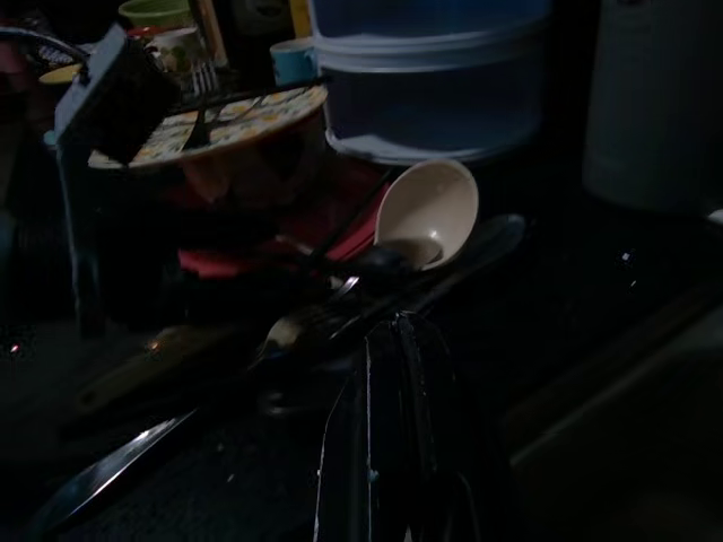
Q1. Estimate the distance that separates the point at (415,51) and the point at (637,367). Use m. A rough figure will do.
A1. About 0.27 m

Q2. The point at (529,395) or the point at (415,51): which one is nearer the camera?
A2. The point at (529,395)

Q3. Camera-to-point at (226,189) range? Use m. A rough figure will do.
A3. About 0.33 m

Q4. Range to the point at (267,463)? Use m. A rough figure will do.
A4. About 0.20 m

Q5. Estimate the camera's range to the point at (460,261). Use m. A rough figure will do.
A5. About 0.28 m

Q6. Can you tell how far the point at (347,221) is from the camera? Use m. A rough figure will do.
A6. About 0.33 m

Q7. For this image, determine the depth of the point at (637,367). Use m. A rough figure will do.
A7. About 0.24 m

